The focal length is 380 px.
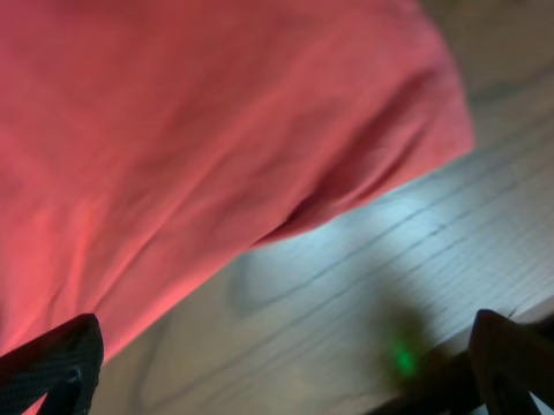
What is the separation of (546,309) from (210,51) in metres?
0.279

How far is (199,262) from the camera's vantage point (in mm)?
222

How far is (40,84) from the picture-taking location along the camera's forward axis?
0.572 ft

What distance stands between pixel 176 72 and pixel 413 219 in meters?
0.152

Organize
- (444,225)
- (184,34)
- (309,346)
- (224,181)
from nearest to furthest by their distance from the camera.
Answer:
(184,34) < (224,181) < (444,225) < (309,346)

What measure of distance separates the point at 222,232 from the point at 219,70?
0.088 metres

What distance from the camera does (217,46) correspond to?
6.66 inches

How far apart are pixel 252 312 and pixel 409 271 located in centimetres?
10.6

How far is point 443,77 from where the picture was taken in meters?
0.179

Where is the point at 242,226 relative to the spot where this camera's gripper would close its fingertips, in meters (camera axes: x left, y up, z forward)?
(0.020, 0.024, 0.117)

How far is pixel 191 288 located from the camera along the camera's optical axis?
22.9 centimetres

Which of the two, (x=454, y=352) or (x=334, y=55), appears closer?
(x=334, y=55)

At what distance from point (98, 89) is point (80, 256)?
10.0cm

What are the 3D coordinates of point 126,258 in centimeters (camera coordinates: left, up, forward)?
(8.9, -3.0, 22.1)

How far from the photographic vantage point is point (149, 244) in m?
0.217

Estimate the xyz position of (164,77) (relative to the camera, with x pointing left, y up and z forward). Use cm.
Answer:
(5.2, 6.1, 17.5)

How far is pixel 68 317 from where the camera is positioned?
24.0cm

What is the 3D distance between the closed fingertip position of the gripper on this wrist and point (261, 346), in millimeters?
185

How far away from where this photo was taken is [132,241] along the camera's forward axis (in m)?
0.216

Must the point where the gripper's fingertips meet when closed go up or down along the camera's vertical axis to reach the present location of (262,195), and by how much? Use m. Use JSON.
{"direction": "up", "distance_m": 0.041}

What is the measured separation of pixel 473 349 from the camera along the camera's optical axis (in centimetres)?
9.4

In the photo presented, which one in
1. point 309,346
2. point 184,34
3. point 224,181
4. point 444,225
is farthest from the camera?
point 309,346

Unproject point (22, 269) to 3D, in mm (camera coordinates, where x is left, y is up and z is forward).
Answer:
(151, -37, 224)

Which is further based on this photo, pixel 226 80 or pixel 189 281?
pixel 189 281

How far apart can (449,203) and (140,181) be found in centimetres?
17.3

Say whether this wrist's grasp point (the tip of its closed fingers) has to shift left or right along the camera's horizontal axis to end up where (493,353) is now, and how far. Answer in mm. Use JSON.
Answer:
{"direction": "right", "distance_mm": 48}

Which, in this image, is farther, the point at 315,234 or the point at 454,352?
the point at 454,352
